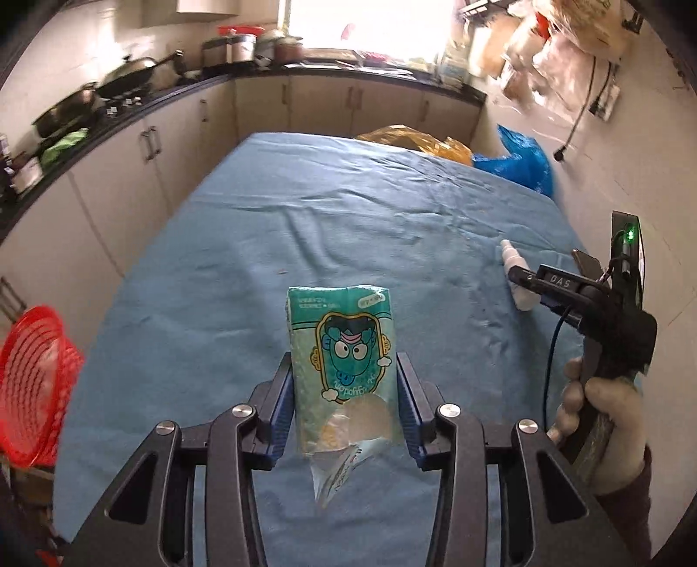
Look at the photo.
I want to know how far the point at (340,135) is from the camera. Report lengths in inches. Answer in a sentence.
It's roughly 54.3 inches from the lens.

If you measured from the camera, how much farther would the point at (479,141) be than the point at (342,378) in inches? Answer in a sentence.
It's 42.0 inches farther away.

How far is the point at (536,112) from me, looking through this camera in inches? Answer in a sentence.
The point at (536,112) sits about 25.3 inches away.

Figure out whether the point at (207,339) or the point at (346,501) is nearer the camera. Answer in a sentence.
That would be the point at (346,501).

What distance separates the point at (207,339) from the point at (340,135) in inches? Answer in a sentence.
It comes to 59.7 inches.

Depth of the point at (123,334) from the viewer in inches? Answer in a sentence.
I'd say 7.1 inches.

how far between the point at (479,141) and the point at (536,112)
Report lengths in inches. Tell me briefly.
Best guess: 21.7 inches.

